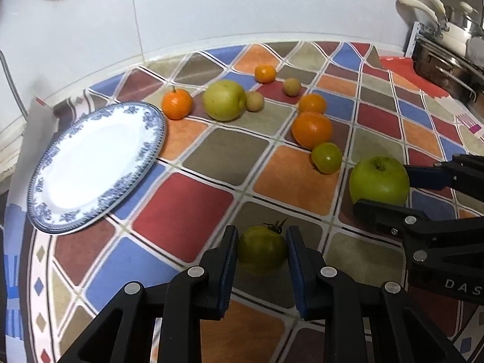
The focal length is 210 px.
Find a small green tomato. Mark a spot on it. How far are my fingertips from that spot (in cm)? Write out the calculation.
Where the fingertips would meet: pixel (261, 233), depth ≈ 13.1 cm
Small green tomato: pixel (262, 249), depth ≈ 10.3 cm
Ahead = object depth − fingertip depth = 10.3 − 13.1 = -2.8 cm
Right of the fingertips ≈ 0.0 cm
Down from the fingertips ≈ 0.1 cm
Straight-line distance = √(ahead² + right² + down²) = √((-2.8)² + 0.0² + 0.1²) = 2.8 cm
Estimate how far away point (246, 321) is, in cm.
11.5
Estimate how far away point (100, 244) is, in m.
0.14
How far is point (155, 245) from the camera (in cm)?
14.5
